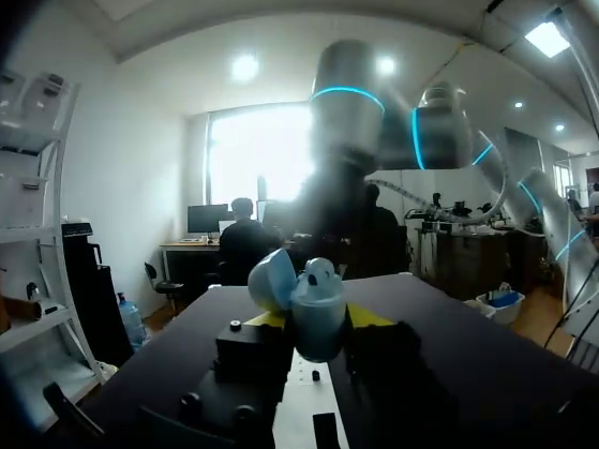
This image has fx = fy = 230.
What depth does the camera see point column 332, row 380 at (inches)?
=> 9.8 inches
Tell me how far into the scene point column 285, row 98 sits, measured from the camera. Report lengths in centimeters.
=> 263.3 centimeters
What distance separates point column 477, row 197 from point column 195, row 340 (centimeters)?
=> 315.5 centimeters
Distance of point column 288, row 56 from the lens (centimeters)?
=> 179.8 centimeters
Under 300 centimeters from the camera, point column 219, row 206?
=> yes
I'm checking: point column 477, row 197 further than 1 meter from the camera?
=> yes
